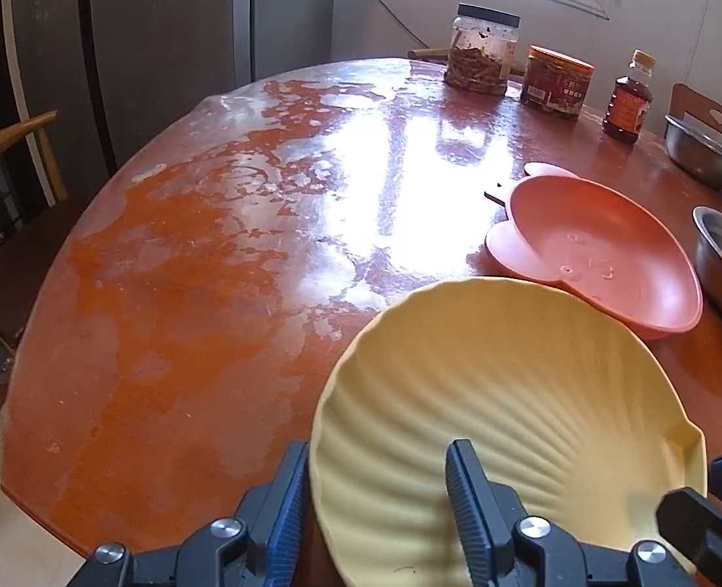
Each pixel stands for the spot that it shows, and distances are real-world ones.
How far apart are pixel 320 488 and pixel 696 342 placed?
0.241 metres

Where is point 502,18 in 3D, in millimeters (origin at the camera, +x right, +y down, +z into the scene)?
(193, -408, 456)

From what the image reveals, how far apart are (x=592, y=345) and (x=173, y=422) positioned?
17.4 cm

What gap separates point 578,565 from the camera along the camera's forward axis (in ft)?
0.181

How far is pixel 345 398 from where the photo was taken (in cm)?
12.0

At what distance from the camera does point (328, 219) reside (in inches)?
9.36

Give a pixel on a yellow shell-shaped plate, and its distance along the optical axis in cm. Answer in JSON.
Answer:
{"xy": [491, 386], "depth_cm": 14.4}

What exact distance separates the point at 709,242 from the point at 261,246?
294 mm

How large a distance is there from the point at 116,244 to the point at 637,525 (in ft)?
0.990

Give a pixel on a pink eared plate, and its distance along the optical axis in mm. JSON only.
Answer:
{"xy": [596, 255], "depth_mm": 231}

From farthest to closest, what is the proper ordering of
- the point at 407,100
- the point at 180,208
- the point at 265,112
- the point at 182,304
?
1. the point at 407,100
2. the point at 265,112
3. the point at 180,208
4. the point at 182,304

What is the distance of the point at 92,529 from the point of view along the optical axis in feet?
0.329

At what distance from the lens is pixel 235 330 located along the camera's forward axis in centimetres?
17.1

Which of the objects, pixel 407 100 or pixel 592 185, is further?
pixel 407 100

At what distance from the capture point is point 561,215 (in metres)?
0.246

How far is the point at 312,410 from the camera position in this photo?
14.5cm

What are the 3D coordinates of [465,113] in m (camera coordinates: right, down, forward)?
(0.120, -0.218, 0.435)

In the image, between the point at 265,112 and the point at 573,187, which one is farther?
the point at 265,112

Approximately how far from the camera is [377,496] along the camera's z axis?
106mm
